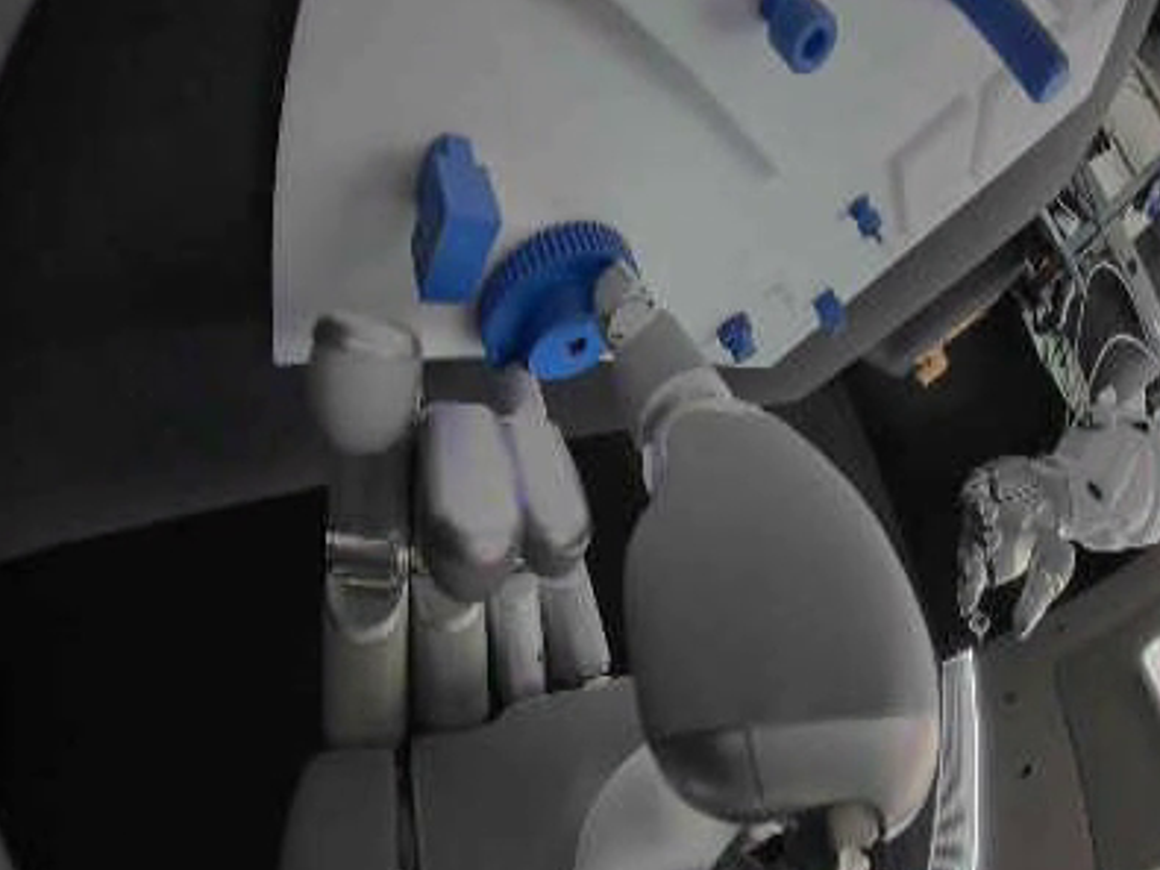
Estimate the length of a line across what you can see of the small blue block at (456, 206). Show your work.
Physical size ≈ 3.1 cm
Endpoints: (456, 136), (456, 304)
Size in pixels = 304 - 136 = 168 px
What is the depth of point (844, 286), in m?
0.274
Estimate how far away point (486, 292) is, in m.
0.121
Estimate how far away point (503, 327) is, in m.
0.124
